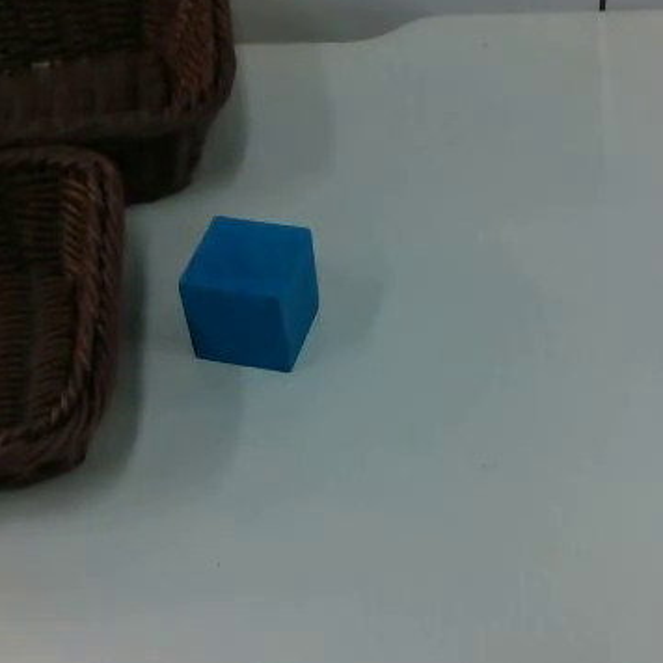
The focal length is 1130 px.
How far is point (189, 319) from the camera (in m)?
0.53
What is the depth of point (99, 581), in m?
0.47
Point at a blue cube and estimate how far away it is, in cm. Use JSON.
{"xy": [250, 297], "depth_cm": 50.3}
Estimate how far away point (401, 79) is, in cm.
68.8
